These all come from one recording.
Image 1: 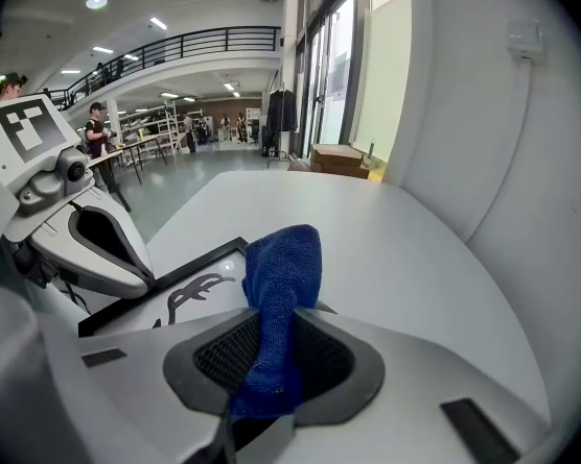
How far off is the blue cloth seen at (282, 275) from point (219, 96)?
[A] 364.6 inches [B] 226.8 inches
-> [B] 226.8 inches
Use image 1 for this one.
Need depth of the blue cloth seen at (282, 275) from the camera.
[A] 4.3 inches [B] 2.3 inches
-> [A] 4.3 inches
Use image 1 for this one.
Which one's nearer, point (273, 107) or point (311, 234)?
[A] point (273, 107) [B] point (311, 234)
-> [B] point (311, 234)
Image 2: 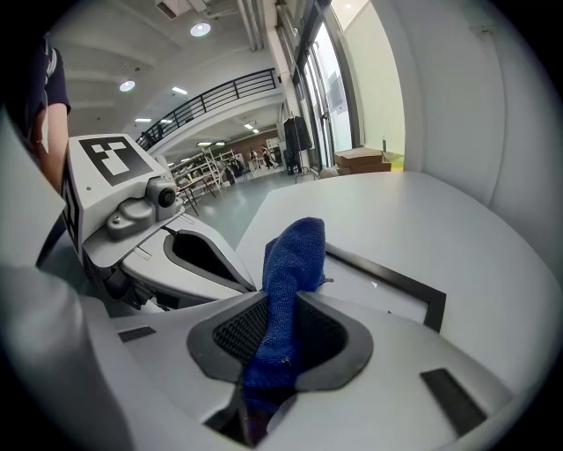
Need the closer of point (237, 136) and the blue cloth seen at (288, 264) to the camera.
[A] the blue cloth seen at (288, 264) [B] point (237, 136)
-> [A] the blue cloth seen at (288, 264)
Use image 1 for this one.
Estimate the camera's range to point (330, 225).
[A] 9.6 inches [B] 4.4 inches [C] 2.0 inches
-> [A] 9.6 inches
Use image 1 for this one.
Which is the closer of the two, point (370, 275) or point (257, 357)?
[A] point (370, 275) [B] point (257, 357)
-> [B] point (257, 357)
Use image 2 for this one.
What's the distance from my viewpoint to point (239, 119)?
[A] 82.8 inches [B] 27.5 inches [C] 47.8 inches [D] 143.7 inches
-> [D] 143.7 inches
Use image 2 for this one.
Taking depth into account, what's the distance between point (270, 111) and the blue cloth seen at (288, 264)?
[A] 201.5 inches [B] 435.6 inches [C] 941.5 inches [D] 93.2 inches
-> [A] 201.5 inches
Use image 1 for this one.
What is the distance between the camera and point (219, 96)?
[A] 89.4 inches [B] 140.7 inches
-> [B] 140.7 inches
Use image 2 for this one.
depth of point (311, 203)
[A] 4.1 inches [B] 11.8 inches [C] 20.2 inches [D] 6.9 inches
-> [B] 11.8 inches
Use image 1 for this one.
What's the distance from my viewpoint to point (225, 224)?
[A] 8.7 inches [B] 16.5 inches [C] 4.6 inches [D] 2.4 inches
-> [A] 8.7 inches
